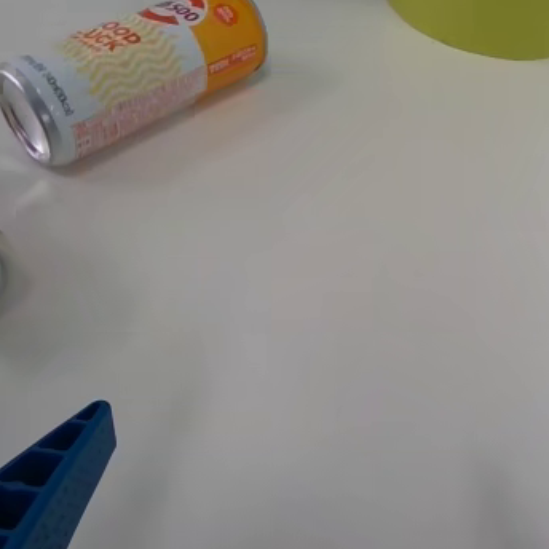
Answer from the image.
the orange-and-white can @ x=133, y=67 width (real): 5.3 centimeters
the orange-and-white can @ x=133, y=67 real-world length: 14.1 centimeters
